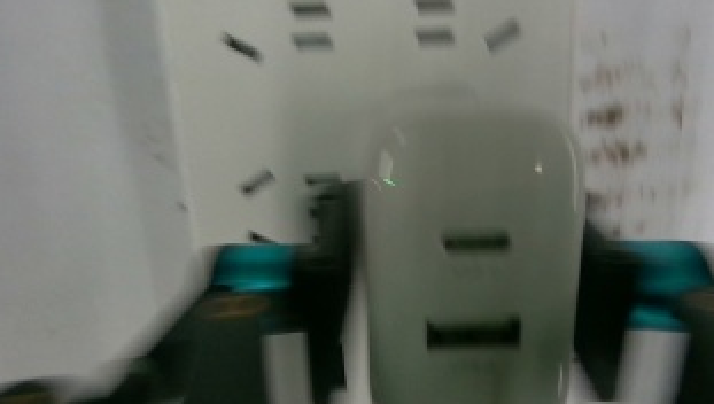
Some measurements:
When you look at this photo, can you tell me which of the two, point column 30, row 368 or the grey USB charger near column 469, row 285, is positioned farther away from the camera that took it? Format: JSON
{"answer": "point column 30, row 368"}
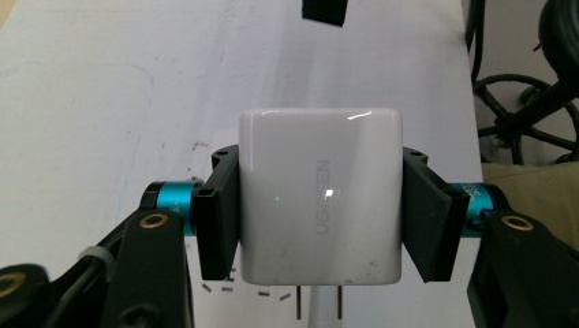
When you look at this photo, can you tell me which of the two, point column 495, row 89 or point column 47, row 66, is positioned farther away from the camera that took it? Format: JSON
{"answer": "point column 495, row 89"}
